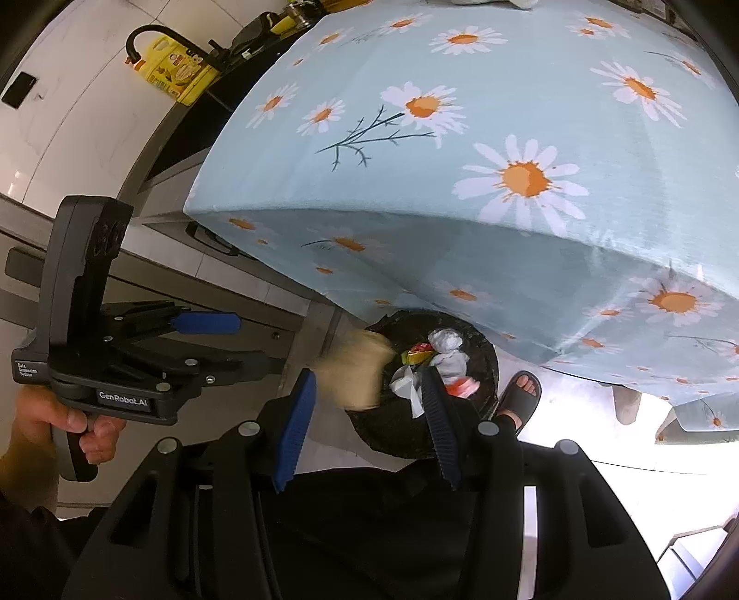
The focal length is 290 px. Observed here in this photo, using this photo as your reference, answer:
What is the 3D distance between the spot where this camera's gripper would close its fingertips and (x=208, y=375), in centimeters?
8.4

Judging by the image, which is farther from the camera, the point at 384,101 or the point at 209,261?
the point at 209,261

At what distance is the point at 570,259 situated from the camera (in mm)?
95

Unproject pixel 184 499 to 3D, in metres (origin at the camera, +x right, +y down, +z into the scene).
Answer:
(-0.048, 0.051, 0.050)

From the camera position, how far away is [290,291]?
1.079 m

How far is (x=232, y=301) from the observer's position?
87.8cm

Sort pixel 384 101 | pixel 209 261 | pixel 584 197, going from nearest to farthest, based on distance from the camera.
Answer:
pixel 584 197, pixel 384 101, pixel 209 261

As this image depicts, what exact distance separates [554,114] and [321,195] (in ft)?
0.430

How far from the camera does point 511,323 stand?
0.798 feet

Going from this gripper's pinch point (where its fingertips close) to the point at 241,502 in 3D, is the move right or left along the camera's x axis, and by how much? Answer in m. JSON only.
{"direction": "left", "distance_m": 0.029}

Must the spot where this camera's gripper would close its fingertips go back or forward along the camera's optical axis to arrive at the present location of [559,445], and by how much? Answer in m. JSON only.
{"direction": "back", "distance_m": 0.066}

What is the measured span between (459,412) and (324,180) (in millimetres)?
130

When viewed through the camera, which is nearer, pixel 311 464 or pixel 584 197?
pixel 584 197

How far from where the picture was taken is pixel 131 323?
0.150 metres

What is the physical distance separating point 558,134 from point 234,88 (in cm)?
71.6

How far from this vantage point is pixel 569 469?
0.173ft

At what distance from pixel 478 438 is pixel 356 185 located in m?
0.122

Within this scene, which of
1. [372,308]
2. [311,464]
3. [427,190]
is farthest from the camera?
[311,464]

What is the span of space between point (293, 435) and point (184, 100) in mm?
820

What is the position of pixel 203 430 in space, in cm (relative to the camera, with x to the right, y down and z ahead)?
(-60.4, 46.2, 85.9)

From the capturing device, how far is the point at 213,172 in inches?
8.80

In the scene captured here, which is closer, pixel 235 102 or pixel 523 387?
pixel 235 102

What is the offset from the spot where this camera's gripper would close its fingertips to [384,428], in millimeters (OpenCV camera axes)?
(31, 173, 326)

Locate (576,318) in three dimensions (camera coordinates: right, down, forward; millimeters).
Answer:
(144, 8, 156)

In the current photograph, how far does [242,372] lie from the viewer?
147mm

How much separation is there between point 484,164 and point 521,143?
2.2cm

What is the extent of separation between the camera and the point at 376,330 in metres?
0.462
